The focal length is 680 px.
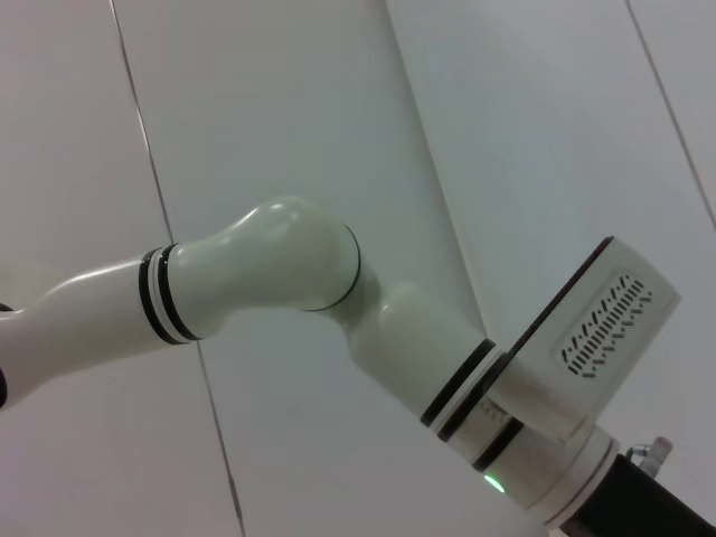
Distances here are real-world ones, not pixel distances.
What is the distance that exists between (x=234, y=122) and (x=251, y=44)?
0.387ft

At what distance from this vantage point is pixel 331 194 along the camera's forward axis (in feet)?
3.04

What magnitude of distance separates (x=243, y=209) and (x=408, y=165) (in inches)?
9.89

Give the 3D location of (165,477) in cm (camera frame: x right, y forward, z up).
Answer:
(-22.9, 77.9, -23.6)

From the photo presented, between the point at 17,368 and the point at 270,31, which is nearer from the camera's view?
the point at 17,368

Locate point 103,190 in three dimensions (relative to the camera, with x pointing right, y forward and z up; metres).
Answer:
(-0.318, 0.828, 0.096)

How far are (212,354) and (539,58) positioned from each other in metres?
0.52

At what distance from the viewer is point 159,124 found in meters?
0.87

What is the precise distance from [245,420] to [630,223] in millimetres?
491

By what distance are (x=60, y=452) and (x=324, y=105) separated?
0.55m

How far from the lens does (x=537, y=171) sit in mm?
808

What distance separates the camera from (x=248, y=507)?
2.630 feet

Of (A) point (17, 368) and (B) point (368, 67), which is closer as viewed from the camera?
(A) point (17, 368)

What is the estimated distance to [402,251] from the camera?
94.4cm

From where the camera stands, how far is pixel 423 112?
996 millimetres

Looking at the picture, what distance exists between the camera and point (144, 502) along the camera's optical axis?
76.7 centimetres

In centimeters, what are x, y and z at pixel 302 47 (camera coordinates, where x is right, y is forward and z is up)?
(-8.8, 95.5, 31.2)

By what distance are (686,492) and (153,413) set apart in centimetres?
58.2

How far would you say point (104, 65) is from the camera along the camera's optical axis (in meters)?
0.86

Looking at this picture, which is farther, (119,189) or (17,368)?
(119,189)

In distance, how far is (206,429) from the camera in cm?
80.5
